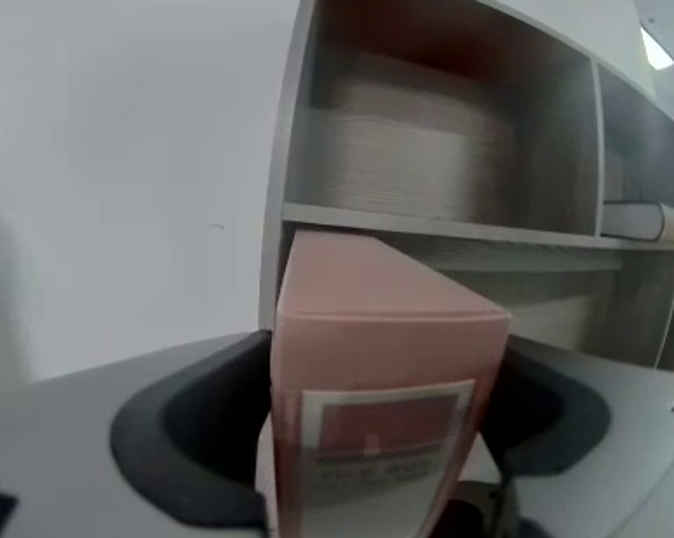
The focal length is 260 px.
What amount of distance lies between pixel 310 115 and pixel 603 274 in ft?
1.882

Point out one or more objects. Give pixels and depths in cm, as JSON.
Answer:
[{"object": "pink box", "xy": [375, 434], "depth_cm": 7.8}]

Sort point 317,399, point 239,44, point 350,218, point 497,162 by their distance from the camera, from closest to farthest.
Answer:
point 317,399 < point 350,218 < point 239,44 < point 497,162

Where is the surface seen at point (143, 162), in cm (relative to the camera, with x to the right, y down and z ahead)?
(-24.3, -11.8, 27.3)

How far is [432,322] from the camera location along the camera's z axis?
68 millimetres

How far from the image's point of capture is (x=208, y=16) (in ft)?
0.749

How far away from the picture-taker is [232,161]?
0.925 ft

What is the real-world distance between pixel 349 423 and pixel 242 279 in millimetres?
270

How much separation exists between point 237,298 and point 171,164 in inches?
7.13

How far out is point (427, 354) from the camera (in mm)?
71

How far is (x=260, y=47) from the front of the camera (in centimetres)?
24.7

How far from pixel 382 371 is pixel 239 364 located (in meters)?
0.049

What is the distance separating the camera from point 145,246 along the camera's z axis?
298 millimetres

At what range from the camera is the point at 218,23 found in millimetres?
233

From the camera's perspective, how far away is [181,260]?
30.6cm

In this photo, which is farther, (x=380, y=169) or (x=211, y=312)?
(x=211, y=312)

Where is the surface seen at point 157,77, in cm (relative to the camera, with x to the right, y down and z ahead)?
(-23.8, -22.6, 24.6)

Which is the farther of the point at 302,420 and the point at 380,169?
the point at 380,169
